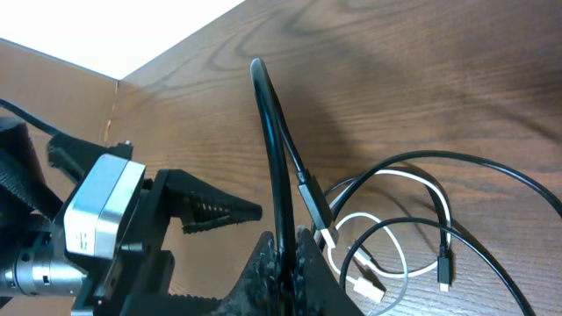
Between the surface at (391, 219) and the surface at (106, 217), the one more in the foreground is the surface at (106, 217).
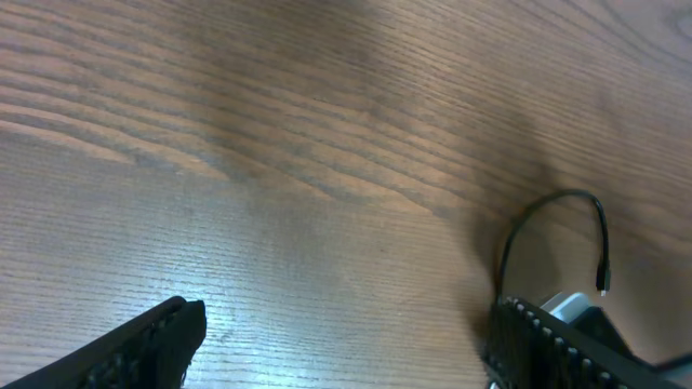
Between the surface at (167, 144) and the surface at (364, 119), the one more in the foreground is the surface at (167, 144).
